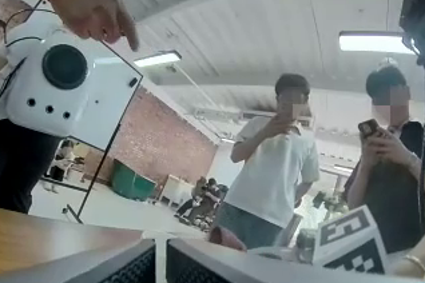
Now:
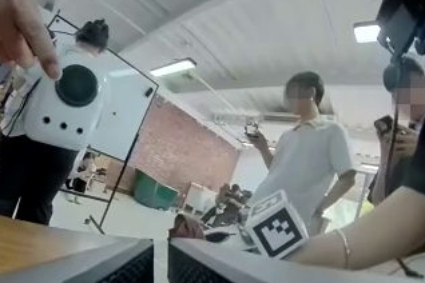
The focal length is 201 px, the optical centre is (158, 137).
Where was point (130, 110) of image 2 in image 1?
[113, 99]
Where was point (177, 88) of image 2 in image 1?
[159, 80]
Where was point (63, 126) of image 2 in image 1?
[49, 109]
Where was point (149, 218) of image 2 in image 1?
[126, 209]
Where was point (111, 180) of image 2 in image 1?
[90, 170]
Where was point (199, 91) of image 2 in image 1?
[182, 84]
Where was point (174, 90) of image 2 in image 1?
[157, 81]
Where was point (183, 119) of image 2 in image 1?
[164, 111]
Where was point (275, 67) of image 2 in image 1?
[258, 66]
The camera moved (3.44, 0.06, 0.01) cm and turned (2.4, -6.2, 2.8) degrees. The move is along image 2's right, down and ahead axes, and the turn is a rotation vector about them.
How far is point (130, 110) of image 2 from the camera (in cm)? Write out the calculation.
Match in image 1: (113, 99)
Lens distortion: small
Without the rotation = (113, 99) rotated by (-2.4, 6.2, -2.8) degrees = (134, 110)
Shift in x = 134 − 130 = 4 px, too small to triangulate
Estimated depth ≈ 196.0 cm
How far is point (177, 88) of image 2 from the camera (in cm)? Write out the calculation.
Match in image 1: (159, 80)
Lens distortion: small
Without the rotation = (159, 80) rotated by (-2.4, 6.2, -2.8) degrees = (178, 88)
Shift in x = 178 − 177 = 1 px, too small to triangulate
Estimated depth ≈ 455.8 cm
